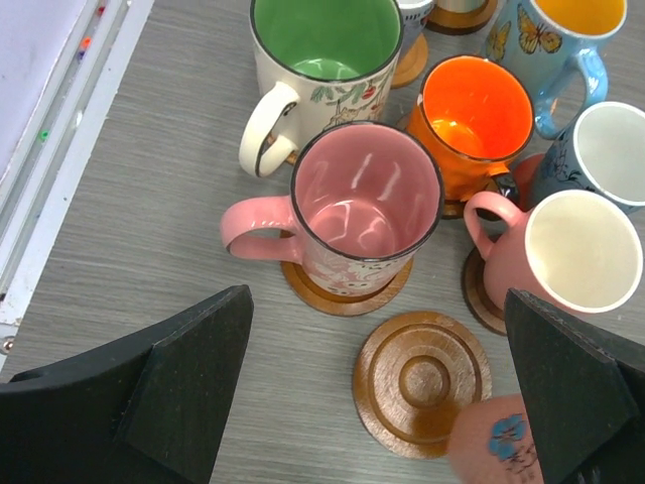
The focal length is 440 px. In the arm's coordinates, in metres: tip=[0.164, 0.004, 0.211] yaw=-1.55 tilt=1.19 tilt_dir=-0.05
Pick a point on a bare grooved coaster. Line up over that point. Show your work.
Bare grooved coaster: at (421, 377)
Spot straight below the gripper: (334, 346)
Offset right in the picture ≈ 0.068 m
Offset up in the picture ≈ -0.023 m
Picture right, in the arm's axes = (cos(yaw), sin(yaw)) = (cos(-1.55), sin(-1.55)) = (0.021, -1.000)
Picture up, in the arm's axes = (-sin(yaw), cos(yaw)) = (1.000, 0.021)
Move = offset right * picture right + offset up * picture up = 0.068 * (0.021, -1.000) + (-0.023) * (1.000, 0.021) = (-0.022, -0.068) m
Goal = tip + move = (0.164, 0.004) + (-0.022, -0.068) = (0.142, -0.064) m
Distance to move = sqrt((-0.022)^2 + (-0.068)^2) = 0.071 m
Lined up before moving (within 0.02 m)? 0.071 >= 0.02, so no
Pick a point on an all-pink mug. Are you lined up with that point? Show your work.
All-pink mug: at (362, 206)
Spot straight below the gripper: (334, 346)
Offset right in the picture ≈ 0.017 m
Offset up in the picture ≈ 0.108 m
Picture right, in the arm's axes = (cos(yaw), sin(yaw)) = (cos(-1.55), sin(-1.55)) = (0.021, -1.000)
Picture up, in the arm's axes = (-sin(yaw), cos(yaw)) = (1.000, 0.021)
Move = offset right * picture right + offset up * picture up = 0.017 * (0.021, -1.000) + 0.108 * (1.000, 0.021) = (0.108, -0.015) m
Goal = tip + move = (0.164, 0.004) + (0.108, -0.015) = (0.272, -0.011) m
Distance to move = sqrt(0.108^2 + (-0.015)^2) = 0.109 m
Lined up (within 0.02 m)? 0.109 >= 0.02, so no
